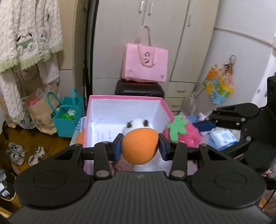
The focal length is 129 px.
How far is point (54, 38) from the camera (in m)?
0.630
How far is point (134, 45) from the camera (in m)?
0.831
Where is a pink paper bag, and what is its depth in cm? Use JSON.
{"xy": [145, 63], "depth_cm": 87.3}
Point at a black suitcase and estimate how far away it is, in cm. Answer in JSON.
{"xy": [139, 89], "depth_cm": 89.4}
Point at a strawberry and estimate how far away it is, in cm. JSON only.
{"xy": [181, 130], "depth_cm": 16.6}
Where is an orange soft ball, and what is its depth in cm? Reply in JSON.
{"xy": [139, 146], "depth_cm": 12.4}
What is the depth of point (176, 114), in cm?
148.3
